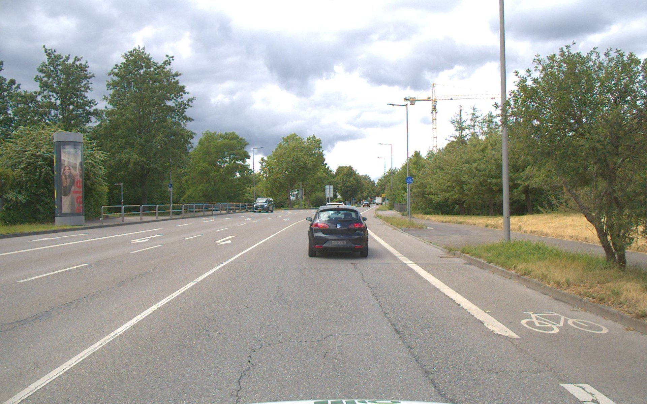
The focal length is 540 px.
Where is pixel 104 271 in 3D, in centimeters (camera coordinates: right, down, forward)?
(-500, 155, 1213)

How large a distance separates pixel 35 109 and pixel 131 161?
13.5 meters

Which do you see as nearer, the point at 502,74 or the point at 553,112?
the point at 553,112

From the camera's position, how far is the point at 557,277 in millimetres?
9606

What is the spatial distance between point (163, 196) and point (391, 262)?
49366 mm

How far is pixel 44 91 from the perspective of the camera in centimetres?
5205

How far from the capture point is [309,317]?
736cm

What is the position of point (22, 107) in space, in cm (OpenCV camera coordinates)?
(-2922, -825, 5187)

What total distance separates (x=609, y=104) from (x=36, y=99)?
55141 mm

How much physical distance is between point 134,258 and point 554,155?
37.1ft

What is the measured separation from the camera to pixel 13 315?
734 centimetres

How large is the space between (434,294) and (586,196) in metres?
2.84

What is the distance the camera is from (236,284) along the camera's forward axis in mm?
10287

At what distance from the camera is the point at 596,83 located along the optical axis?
8.42 metres

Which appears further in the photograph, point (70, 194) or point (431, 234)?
point (70, 194)

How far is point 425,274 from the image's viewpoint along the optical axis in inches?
463

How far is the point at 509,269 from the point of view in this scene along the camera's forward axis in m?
11.6

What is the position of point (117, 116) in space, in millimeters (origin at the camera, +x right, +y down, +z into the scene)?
(-20521, -7639, 52766)

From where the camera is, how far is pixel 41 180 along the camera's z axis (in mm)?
32774

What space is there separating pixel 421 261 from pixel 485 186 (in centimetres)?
2491

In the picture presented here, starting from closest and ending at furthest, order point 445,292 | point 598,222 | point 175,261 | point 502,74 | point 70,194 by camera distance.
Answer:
1. point 598,222
2. point 445,292
3. point 175,261
4. point 502,74
5. point 70,194

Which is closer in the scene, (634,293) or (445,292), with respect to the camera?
(634,293)

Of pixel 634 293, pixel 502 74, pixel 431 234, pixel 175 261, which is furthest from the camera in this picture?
pixel 431 234
